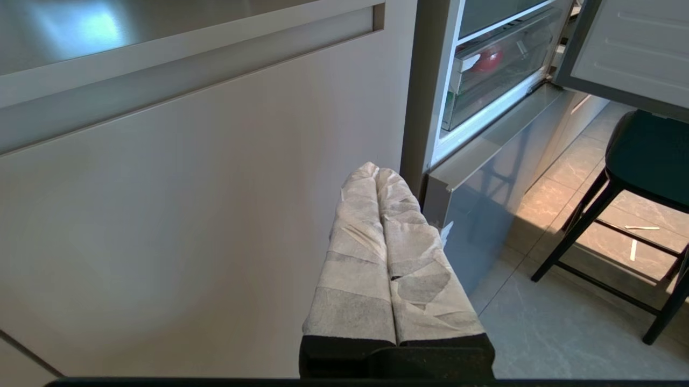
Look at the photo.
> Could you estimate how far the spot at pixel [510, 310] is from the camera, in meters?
1.339
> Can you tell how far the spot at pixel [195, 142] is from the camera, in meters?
0.342
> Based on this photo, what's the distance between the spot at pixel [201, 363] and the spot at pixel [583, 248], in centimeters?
164.2
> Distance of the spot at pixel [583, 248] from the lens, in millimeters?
1566
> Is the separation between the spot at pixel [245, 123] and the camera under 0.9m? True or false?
True.
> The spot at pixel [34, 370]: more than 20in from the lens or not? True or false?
False.
